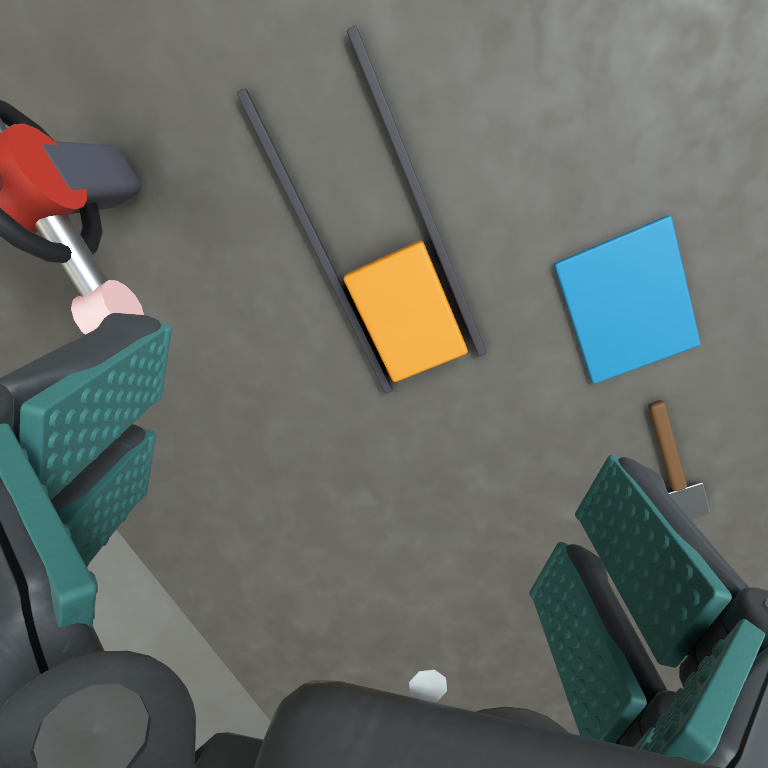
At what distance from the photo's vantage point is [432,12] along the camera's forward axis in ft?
1.477

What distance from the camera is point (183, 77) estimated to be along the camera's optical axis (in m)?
0.480

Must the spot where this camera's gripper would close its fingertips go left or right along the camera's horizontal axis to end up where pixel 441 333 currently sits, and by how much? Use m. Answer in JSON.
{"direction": "right", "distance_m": 0.065}

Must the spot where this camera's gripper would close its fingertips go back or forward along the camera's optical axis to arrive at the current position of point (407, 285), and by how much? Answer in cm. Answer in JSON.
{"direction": "forward", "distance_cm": 38.4}

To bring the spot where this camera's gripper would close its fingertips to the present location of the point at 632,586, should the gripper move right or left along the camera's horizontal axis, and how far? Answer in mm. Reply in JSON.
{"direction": "right", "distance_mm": 57}

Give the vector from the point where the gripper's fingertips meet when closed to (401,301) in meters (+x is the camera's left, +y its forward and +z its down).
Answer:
(-0.021, 0.391, -0.110)

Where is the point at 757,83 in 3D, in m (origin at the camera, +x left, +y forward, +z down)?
(-0.341, 0.460, -0.274)

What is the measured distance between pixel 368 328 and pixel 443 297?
0.086 m

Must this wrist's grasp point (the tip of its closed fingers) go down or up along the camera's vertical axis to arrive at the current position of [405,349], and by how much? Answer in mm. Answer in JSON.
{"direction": "up", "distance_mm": 61}

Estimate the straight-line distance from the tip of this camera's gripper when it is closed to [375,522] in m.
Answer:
0.569

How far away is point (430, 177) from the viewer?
50.5cm

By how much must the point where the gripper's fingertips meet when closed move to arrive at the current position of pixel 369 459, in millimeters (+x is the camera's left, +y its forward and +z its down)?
(15, 506, 72)

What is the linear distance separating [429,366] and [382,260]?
0.125 metres

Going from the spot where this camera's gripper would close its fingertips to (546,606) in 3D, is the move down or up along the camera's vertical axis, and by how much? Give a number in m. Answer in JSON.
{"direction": "down", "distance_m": 0.037}

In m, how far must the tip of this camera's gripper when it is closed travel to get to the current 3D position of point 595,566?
0.065

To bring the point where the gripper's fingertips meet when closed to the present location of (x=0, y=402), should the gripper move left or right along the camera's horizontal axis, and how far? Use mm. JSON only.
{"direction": "left", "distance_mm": 53}

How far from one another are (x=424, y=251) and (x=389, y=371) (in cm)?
13.5

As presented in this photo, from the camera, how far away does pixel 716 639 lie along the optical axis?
0.296 feet

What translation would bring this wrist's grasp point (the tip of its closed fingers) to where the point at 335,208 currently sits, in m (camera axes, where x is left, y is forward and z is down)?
(0.047, 0.387, -0.205)

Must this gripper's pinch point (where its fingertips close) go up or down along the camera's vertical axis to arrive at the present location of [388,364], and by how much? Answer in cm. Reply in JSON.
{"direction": "up", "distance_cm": 4.5}
